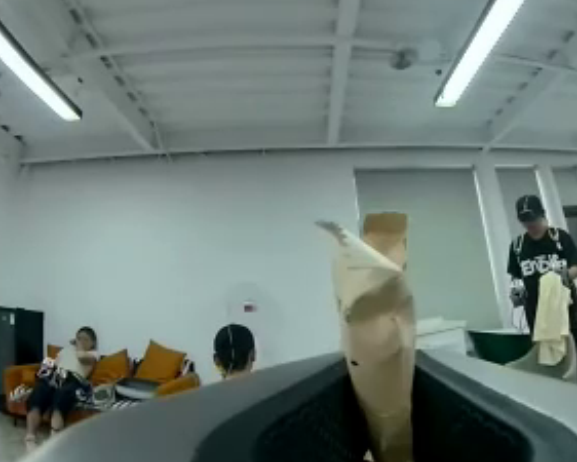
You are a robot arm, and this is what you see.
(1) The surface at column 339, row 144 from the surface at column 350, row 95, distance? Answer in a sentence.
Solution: I get 0.57 meters.
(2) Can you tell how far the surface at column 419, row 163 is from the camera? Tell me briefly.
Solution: Close to 3.14 meters.
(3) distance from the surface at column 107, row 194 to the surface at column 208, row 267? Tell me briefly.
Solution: ~1.35 meters
